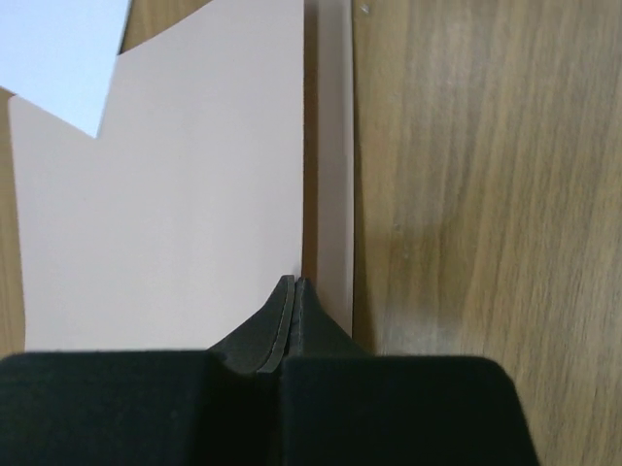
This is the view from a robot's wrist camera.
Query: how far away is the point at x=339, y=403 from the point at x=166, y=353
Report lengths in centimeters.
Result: Around 1.6 centimeters.
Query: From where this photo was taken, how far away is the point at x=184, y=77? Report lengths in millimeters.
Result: About 223 millimeters from the camera.
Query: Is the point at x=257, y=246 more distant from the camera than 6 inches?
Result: yep
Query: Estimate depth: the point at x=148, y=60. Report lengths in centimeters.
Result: I'd estimate 23.4 centimeters.
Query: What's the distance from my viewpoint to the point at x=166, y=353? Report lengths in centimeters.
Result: About 3.4 centimeters from the camera.
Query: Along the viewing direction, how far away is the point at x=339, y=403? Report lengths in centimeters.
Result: Its depth is about 3.1 centimeters.
